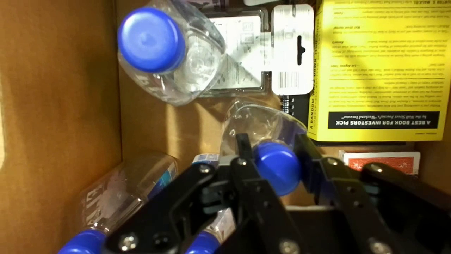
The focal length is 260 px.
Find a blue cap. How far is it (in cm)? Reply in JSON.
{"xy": [150, 40], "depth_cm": 12.0}
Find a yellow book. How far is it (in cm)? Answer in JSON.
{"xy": [379, 96], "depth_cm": 28.0}
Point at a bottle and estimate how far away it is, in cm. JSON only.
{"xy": [171, 43], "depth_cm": 12.2}
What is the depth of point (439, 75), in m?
0.274
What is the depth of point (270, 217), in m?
0.082
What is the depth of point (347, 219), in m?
0.082
